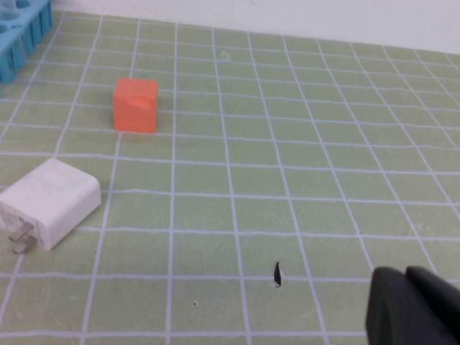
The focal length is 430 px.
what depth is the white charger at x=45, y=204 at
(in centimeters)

Approximately 29 centimeters.

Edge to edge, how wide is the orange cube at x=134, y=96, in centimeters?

roughly 4 centimeters

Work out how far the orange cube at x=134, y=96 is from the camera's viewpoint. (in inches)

The depth is 15 inches.

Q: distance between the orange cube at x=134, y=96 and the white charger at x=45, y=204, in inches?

The distance is about 5 inches.

